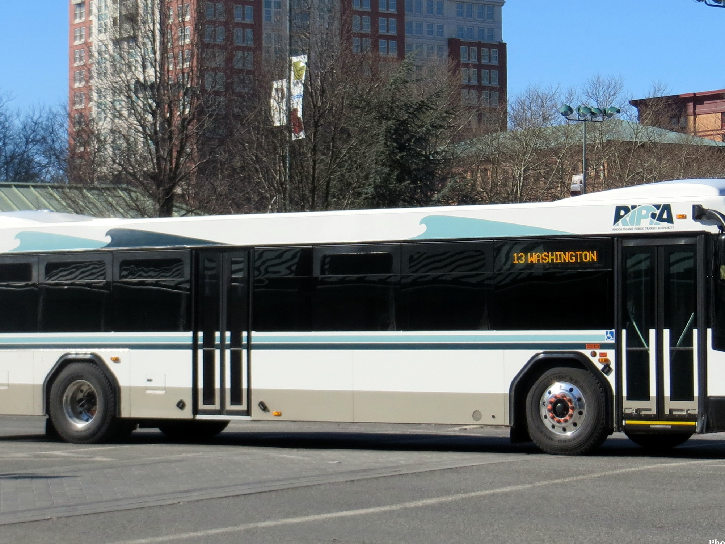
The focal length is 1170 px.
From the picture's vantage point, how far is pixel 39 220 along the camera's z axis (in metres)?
17.0

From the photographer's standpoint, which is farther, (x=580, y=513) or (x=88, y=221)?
(x=88, y=221)

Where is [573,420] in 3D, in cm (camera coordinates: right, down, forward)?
(234, 165, 1291)

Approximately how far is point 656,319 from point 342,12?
28034 millimetres

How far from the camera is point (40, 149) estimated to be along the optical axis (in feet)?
240

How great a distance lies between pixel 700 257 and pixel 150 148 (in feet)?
66.4

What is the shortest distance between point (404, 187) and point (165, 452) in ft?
59.1

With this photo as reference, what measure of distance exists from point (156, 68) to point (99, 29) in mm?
3207

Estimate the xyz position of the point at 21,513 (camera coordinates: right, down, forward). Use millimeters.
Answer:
(-2722, 1931, 9393)

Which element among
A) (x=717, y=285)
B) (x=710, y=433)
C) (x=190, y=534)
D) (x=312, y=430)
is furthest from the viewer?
(x=312, y=430)

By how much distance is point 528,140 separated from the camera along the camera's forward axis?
210ft

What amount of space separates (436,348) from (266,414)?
2456mm

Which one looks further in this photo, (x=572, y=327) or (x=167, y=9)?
(x=167, y=9)

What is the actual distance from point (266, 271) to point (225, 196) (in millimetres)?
18540

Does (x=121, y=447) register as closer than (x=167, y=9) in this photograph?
Yes

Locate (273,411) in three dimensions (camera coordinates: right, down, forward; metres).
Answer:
(-1.11, 1.75, 14.69)

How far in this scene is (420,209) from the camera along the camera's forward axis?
14131 mm

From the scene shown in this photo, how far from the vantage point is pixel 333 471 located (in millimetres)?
11965

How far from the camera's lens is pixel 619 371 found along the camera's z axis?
41.5 ft

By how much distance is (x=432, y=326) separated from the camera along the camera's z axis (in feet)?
45.4

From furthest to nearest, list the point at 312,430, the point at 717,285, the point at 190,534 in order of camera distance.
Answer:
the point at 312,430 > the point at 717,285 > the point at 190,534

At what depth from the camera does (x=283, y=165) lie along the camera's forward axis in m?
28.3

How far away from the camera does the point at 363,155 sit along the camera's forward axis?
1215 inches
